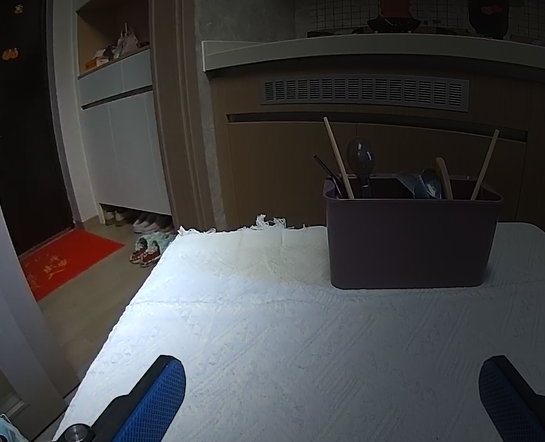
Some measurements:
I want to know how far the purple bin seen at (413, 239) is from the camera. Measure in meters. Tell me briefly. 0.333 m from the camera.
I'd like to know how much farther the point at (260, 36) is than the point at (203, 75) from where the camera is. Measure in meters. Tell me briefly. It's 0.197 m farther away.
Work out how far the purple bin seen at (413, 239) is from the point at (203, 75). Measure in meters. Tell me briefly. That's roughly 0.977 m.
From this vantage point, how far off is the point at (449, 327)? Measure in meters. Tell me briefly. About 0.289 m.
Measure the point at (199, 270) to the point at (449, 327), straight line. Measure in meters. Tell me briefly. Around 0.305 m, point to point.
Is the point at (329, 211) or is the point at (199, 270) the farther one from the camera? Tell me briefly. It would be the point at (199, 270).
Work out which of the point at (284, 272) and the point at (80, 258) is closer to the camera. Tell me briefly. The point at (284, 272).
